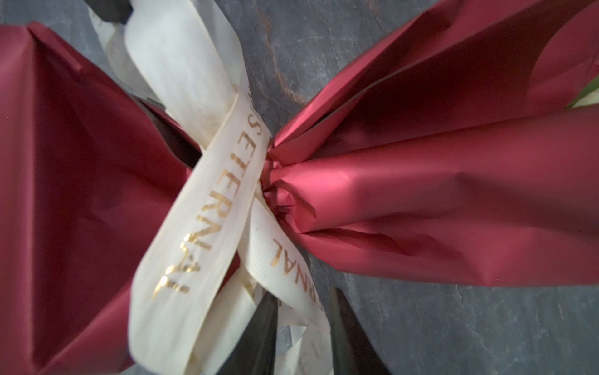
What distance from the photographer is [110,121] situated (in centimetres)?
9.7

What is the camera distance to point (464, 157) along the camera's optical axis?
79 millimetres

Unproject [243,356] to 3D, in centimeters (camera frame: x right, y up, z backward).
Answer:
(-1.7, -4.6, -5.9)

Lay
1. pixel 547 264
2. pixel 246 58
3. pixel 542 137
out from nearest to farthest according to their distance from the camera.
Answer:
1. pixel 542 137
2. pixel 547 264
3. pixel 246 58

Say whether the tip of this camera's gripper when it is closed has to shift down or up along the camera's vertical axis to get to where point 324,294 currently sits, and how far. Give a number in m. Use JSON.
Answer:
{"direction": "down", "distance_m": 0.027}

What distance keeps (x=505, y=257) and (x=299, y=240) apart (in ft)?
0.354

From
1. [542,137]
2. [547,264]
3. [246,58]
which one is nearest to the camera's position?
[542,137]

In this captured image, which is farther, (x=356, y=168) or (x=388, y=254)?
(x=388, y=254)

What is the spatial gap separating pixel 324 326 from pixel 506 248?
0.101 m

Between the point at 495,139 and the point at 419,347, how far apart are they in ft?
0.512

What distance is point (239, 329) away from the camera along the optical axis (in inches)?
3.02

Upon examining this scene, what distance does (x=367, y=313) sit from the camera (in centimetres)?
15.6

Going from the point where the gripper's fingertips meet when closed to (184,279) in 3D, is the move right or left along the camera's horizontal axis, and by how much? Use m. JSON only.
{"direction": "left", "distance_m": 0.037}

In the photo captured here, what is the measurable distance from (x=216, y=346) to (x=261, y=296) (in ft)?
0.067

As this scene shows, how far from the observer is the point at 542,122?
8.0cm

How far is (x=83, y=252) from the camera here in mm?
77

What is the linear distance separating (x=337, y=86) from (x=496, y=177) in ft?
0.242

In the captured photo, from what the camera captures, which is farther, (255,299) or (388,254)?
(388,254)

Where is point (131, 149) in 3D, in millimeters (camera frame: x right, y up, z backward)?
(-83, 14, -101)

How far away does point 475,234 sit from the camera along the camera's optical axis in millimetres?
110

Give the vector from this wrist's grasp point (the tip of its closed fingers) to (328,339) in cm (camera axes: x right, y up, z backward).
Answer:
(1.3, -1.9, -0.4)

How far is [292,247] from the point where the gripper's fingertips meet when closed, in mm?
22

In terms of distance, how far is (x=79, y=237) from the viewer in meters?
0.078

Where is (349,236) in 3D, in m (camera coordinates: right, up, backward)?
(0.025, -0.028, -0.113)

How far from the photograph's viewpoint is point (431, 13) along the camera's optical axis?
0.106 m

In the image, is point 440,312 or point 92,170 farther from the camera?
point 440,312

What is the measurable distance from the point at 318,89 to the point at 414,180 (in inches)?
4.54
